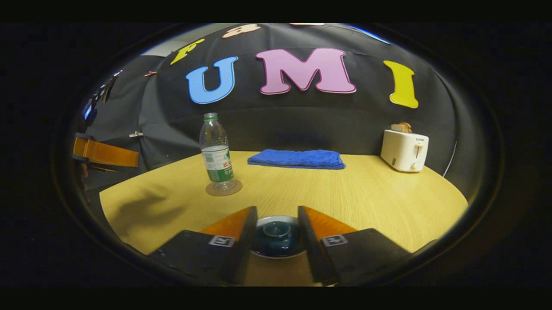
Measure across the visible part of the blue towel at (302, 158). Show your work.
Real size ≈ 36.0 cm
Opposite edges: (249, 158), (341, 159)
Apparent size = √((341 − 249)² + (159 − 158)²) = 92 px
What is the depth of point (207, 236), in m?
0.067
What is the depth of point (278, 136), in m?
0.625
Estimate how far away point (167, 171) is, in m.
0.473
